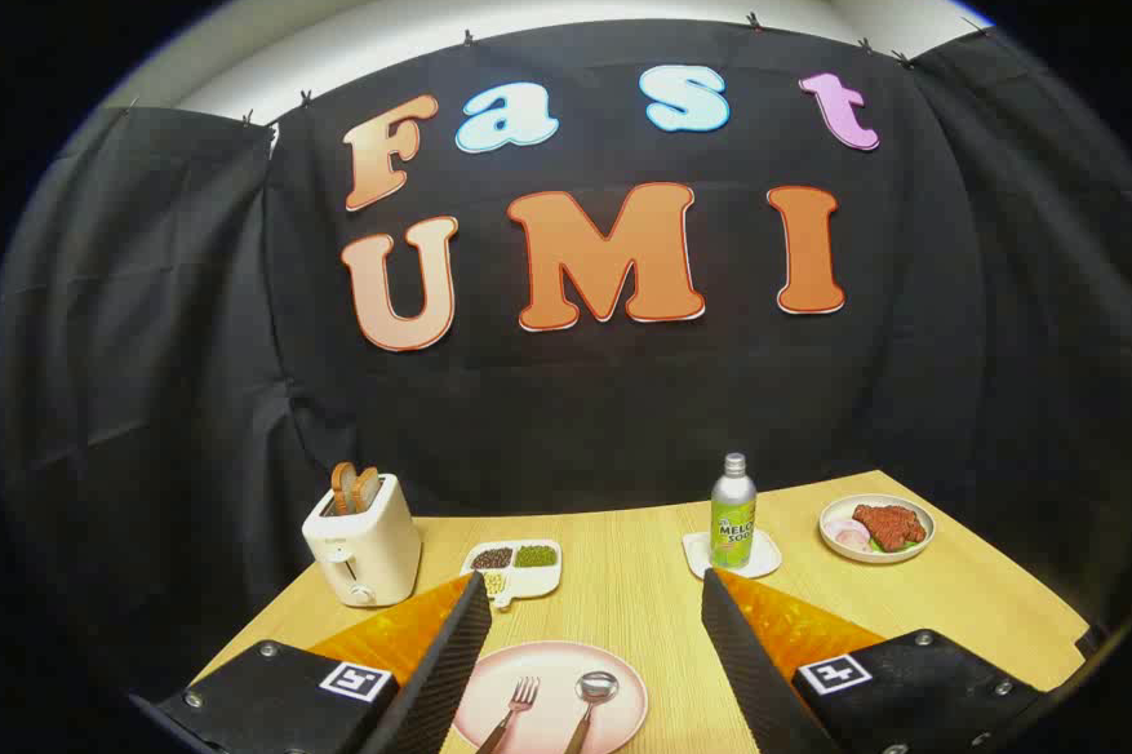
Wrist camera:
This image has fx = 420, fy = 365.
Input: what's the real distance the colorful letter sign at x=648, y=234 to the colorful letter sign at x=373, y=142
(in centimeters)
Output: 72.6
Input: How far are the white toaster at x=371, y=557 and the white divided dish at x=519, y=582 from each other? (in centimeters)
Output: 21.2
